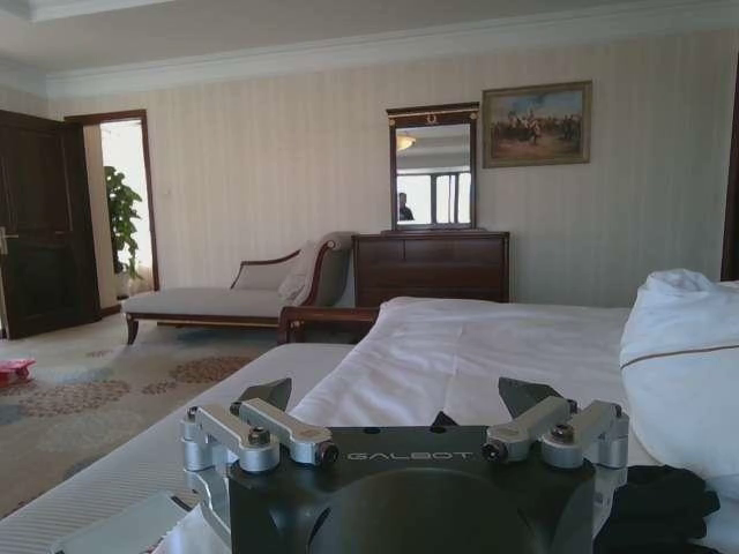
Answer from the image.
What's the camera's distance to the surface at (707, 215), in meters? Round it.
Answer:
about 3.31 m
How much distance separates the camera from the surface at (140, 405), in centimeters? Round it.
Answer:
about 246 cm
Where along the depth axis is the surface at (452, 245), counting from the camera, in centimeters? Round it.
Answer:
about 330 cm
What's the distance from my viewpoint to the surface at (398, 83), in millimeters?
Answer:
about 3684 mm
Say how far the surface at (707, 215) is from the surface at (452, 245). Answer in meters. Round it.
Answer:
about 1.90 m
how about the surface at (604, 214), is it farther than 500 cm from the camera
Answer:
nope
